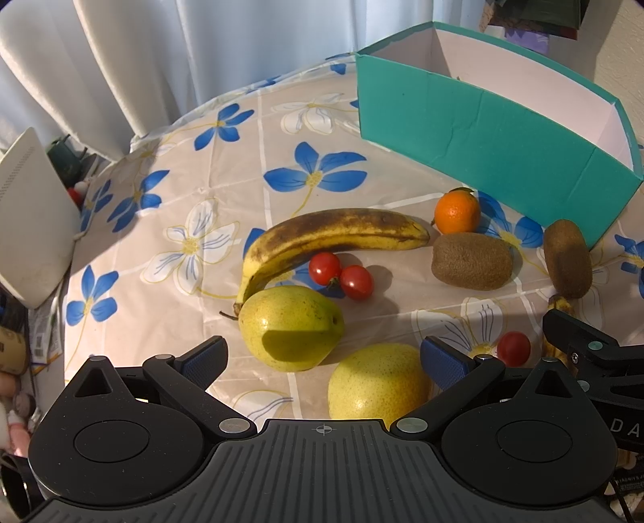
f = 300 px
Q1. Between the yellow pear near x=376, y=382 and the green pear near x=290, y=328, what's the distance? [millimetres] Leave out the unit.
A1. 59

Q2. Determine whether the green pear near x=290, y=328 is wider than 50 mm. (yes/no)
A2. yes

Q3. Say the depth of the empty teal box. [millimetres] Leave out the unit.
A3. 222

Q4. closest to cam between the spotted banana and the yellow pear near x=376, y=382?
A4. yellow pear

